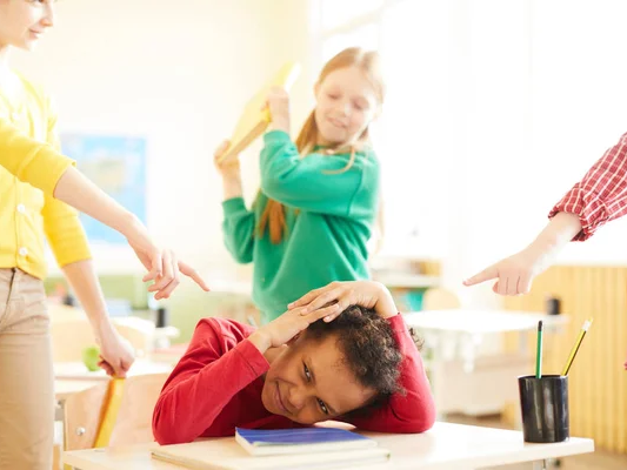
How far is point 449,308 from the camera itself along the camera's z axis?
5222mm

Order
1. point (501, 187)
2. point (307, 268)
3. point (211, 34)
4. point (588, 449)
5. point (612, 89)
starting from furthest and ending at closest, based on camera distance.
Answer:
point (211, 34) > point (501, 187) > point (612, 89) > point (307, 268) > point (588, 449)

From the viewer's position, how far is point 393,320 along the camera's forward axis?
1630mm

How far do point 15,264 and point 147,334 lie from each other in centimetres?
178

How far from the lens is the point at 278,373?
1.50m

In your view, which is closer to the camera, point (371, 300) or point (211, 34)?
point (371, 300)

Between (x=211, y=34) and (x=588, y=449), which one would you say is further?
(x=211, y=34)

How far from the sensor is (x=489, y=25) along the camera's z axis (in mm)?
6043

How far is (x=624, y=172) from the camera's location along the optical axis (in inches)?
57.1

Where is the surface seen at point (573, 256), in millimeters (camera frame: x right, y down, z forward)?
(1557, 130, 5309)

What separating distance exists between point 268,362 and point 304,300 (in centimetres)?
13

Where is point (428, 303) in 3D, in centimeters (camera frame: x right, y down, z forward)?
(70, 42, 534)

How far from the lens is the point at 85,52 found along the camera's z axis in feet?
25.7

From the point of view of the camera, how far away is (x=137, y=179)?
800cm

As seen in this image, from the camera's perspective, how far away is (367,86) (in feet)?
7.13

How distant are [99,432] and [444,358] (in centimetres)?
324

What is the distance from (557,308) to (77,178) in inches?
157

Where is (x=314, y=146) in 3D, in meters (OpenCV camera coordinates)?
(0.00, -0.23, 2.33)

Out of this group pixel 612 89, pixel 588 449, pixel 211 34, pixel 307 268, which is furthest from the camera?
pixel 211 34

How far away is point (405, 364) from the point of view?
1629 mm

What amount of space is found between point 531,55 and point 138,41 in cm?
392

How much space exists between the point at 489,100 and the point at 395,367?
4.73m
